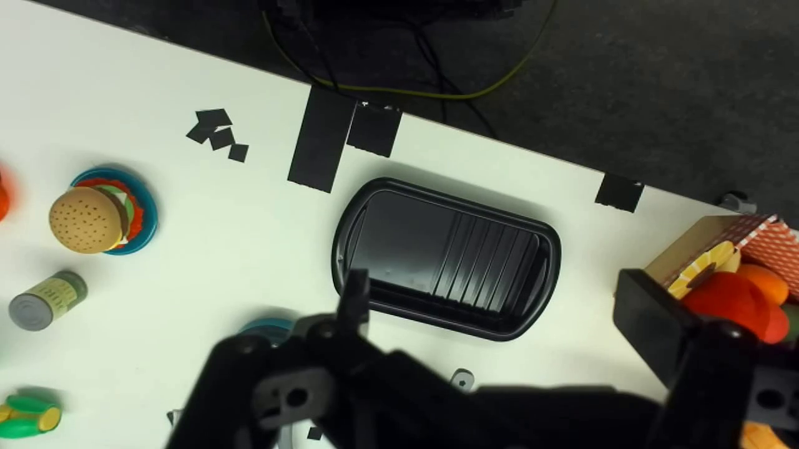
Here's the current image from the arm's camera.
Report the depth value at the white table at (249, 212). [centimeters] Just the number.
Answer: 51.8
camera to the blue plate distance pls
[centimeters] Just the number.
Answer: 50.3
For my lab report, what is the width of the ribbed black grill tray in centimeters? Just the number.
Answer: 15.1
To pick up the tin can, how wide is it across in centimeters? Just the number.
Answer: 4.2
